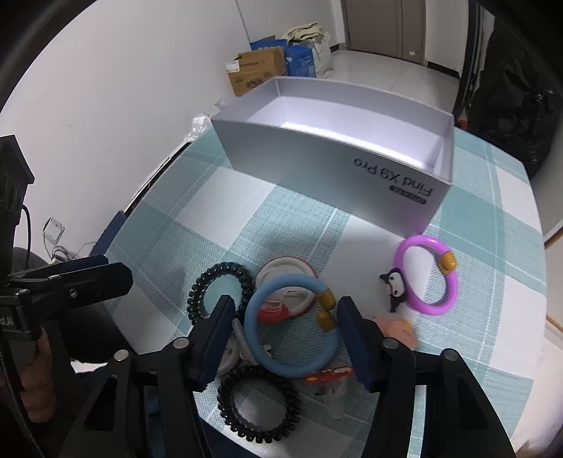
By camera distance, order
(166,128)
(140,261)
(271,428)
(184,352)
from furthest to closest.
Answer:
(166,128) > (140,261) > (271,428) > (184,352)

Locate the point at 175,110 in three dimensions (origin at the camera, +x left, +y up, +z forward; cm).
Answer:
(51.8, 61.8, 76.4)

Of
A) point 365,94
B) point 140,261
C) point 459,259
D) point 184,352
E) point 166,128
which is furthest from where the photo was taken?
point 166,128

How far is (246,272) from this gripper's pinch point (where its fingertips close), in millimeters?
36

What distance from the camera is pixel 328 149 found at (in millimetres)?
117

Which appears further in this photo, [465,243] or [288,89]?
[288,89]

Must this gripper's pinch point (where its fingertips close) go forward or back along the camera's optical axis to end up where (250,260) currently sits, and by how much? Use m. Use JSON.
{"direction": "forward", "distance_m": 0.024}

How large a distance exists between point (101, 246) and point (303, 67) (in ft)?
4.481

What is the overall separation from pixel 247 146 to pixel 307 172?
0.182 feet

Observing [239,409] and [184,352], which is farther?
[239,409]

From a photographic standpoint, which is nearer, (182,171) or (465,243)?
(465,243)

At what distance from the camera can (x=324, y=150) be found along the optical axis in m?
0.119

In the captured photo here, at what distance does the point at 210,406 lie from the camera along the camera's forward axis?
0.347 feet

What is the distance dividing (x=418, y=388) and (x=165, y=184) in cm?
29.7

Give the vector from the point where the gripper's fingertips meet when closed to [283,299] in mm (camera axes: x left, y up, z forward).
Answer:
(3, 2, 1)

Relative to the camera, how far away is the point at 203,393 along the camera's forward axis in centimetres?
11.1

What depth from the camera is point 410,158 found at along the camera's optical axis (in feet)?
0.563

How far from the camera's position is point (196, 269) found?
0.516ft

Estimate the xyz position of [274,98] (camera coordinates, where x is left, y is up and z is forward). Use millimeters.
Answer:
(13, 158, 197)

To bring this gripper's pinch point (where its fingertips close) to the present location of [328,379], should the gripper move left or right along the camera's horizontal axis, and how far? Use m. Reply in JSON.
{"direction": "right", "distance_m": 0.020}

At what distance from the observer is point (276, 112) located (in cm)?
21.0

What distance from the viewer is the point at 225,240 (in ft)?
0.545

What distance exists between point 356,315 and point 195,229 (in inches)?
5.79

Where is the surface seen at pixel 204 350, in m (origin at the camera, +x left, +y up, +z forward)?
(0.031, -0.040, 0.071)

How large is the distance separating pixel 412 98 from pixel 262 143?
1405mm

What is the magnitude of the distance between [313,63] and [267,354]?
1.471 meters

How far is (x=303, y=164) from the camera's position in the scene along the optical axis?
0.141m
